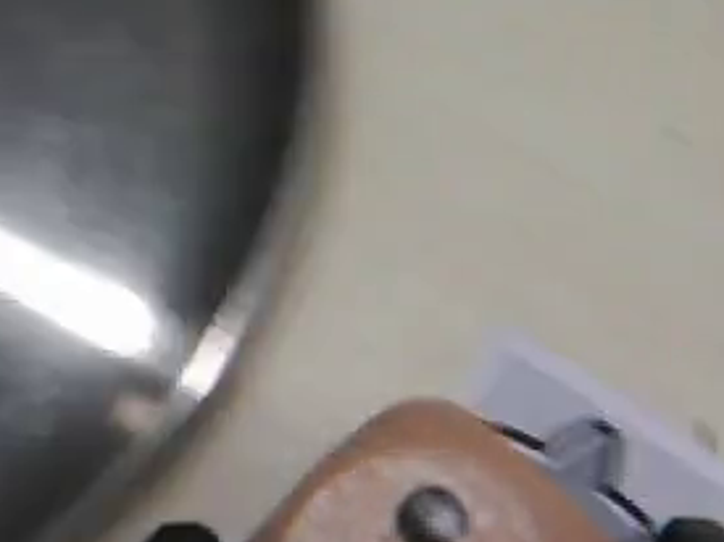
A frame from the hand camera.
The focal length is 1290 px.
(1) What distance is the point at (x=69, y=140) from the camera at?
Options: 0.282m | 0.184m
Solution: 0.282m
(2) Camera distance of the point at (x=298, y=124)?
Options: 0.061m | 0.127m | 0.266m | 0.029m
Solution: 0.266m
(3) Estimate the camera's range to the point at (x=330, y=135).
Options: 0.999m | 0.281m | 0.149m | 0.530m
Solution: 0.281m
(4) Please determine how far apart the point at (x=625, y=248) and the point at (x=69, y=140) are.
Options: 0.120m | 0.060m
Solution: 0.120m
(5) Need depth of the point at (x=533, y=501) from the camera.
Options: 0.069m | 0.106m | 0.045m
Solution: 0.106m
